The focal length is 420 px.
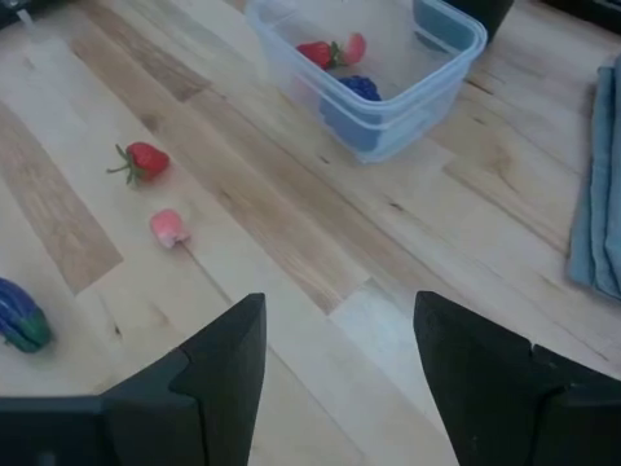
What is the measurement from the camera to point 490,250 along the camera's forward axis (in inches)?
12.36

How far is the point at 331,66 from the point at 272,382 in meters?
0.292

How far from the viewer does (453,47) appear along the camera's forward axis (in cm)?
33.8

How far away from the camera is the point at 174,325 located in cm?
30.4

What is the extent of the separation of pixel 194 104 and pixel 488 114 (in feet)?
0.914

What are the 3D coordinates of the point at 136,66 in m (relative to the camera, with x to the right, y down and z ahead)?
(-0.191, -0.182, 0.455)

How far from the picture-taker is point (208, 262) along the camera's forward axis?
0.328m

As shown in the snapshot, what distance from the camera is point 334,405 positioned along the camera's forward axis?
269mm

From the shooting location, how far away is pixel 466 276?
1.002 ft

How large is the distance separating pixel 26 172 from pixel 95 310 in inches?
6.87

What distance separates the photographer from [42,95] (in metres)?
0.445

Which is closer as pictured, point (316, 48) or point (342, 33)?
point (316, 48)

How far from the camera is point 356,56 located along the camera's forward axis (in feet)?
1.335

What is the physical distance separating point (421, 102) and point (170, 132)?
23.5cm

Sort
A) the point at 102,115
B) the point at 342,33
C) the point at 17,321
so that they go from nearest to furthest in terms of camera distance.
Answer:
the point at 17,321 < the point at 102,115 < the point at 342,33

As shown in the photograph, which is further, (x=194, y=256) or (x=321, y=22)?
(x=321, y=22)

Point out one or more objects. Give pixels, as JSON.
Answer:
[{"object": "strawberry", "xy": [318, 53]}]

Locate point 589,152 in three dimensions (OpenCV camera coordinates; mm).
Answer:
(231, -67, 351)
